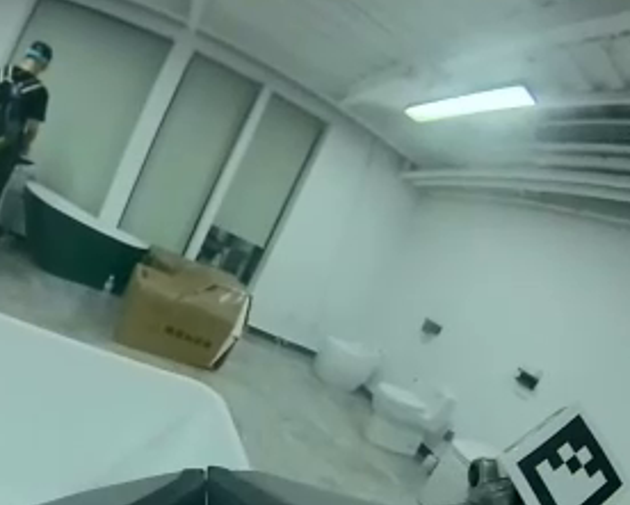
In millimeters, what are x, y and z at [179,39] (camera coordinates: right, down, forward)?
(-1249, -2271, 3181)

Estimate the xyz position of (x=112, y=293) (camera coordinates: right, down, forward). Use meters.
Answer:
(-1.721, 0.332, 2.608)

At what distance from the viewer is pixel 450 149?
384.0cm

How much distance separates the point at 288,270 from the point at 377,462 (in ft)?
7.436

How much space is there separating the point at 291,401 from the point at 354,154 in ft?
9.403

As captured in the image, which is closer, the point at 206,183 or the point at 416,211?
the point at 206,183

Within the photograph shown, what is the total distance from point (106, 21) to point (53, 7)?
1.963 ft

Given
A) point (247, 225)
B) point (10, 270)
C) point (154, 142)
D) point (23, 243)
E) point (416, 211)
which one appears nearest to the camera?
point (10, 270)

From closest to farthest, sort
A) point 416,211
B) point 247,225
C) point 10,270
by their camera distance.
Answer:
point 10,270 → point 247,225 → point 416,211

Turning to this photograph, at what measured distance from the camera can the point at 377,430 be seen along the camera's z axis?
2.658 meters

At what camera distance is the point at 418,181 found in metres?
4.293

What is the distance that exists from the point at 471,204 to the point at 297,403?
2789 millimetres

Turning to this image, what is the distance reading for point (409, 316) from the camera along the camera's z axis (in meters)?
3.906

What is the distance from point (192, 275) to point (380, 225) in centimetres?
261.9

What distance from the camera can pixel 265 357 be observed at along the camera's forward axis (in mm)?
3293

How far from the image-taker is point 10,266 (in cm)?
201.0

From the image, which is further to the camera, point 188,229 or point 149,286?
point 188,229

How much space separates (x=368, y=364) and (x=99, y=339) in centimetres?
266.9

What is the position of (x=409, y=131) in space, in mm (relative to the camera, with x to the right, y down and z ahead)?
(1063, -1312, 3907)

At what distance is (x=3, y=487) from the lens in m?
0.539

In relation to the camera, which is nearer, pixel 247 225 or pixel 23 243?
pixel 23 243

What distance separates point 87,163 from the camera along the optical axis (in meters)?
2.947

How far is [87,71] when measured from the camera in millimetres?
2821
